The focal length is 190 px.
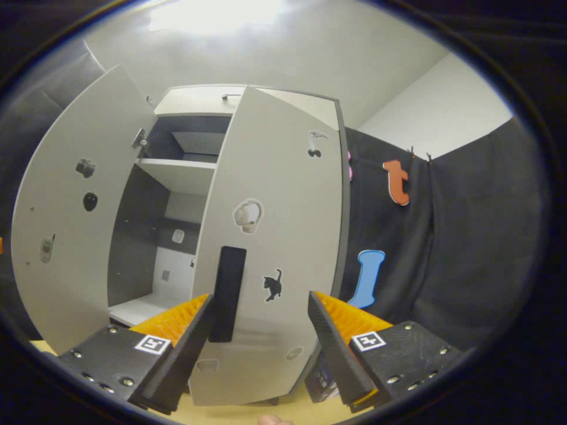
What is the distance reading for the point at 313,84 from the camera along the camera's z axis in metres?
1.418

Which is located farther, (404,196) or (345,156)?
(404,196)

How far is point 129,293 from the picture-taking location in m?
0.375

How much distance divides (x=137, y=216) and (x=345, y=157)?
56.0 cm

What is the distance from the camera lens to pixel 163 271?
559 millimetres

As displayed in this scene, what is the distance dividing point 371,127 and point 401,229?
4.973ft

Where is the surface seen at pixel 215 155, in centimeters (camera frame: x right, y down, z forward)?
(-24.4, -24.2, 63.9)

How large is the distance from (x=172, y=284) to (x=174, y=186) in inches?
15.87

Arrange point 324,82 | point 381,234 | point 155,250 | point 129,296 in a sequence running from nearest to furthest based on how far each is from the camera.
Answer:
point 129,296 → point 155,250 → point 381,234 → point 324,82

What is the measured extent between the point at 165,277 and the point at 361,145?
115.7 cm

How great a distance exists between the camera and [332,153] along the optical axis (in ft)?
1.276

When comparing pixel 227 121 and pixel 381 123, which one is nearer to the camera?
pixel 227 121

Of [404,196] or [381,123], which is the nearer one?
[404,196]

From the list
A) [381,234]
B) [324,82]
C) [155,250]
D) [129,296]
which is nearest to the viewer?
[129,296]

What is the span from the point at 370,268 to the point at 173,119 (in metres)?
1.012

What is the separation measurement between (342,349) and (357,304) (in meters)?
0.894

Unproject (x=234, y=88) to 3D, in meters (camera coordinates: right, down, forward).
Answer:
(-0.121, -0.396, 0.413)

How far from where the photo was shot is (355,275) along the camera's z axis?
79.6cm

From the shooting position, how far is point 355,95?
1481 mm

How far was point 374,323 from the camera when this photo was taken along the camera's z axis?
0.288 feet

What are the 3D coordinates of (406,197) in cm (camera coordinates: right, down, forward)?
(68.9, -9.8, 90.0)

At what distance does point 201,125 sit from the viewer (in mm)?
429

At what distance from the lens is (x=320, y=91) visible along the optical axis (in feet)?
4.966
